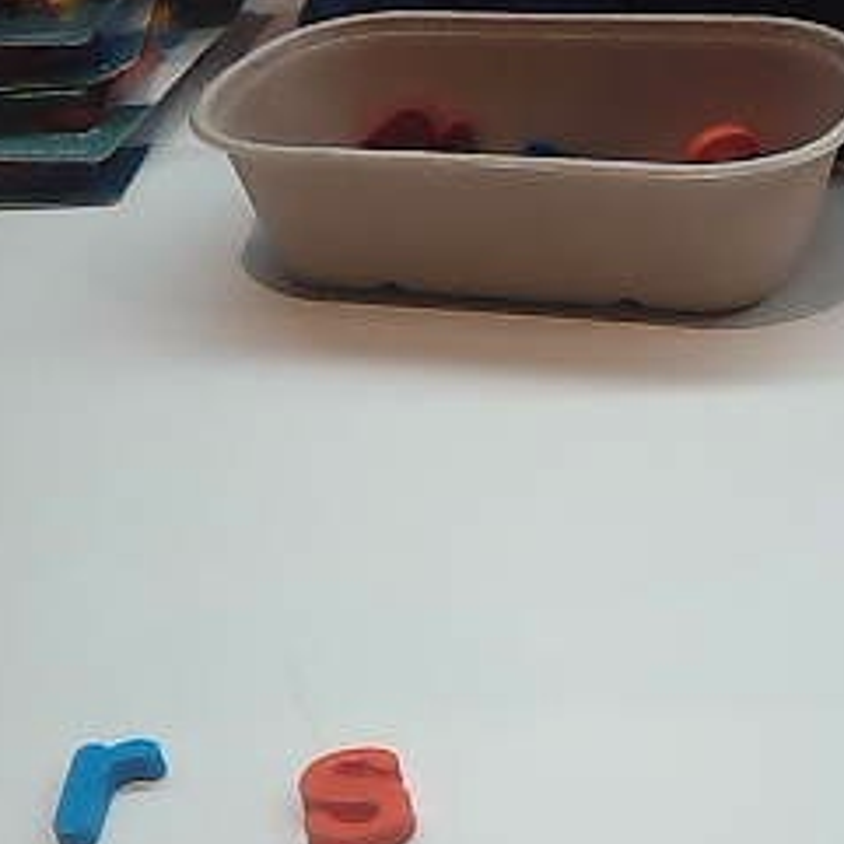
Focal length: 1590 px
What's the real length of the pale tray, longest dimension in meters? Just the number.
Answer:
0.161
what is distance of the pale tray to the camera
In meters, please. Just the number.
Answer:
0.406
